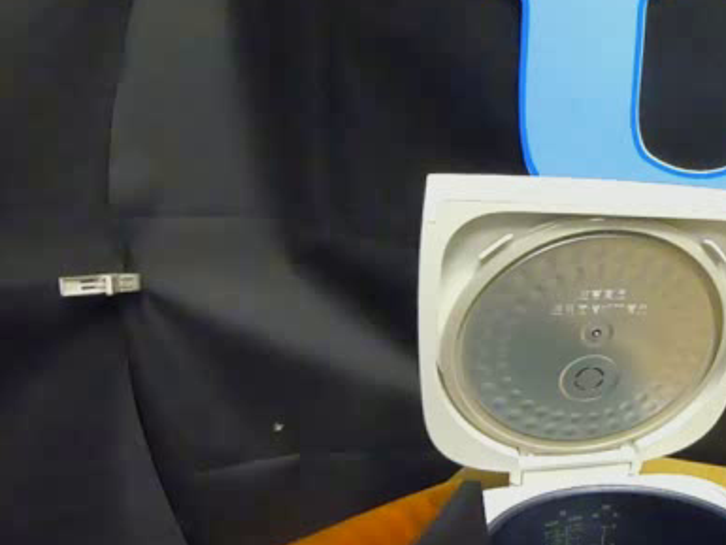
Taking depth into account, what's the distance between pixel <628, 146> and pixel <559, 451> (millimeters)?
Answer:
299 mm
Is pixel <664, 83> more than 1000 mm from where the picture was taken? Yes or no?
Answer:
No
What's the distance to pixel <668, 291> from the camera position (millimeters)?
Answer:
359 mm
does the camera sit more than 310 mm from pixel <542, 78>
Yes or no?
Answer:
Yes
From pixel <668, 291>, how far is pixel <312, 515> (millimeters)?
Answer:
685 mm
